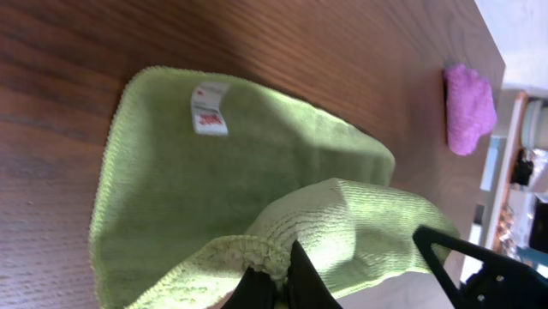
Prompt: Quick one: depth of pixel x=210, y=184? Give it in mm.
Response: about 190 mm

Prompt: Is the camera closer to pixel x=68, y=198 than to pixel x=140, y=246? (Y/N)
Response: Y

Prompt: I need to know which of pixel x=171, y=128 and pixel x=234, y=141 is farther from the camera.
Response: pixel x=234, y=141

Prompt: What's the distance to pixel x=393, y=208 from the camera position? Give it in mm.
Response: about 230 mm

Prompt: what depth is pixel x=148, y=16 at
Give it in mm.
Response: about 150 mm

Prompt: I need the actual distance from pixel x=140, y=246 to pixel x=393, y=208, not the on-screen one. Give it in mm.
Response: about 190 mm

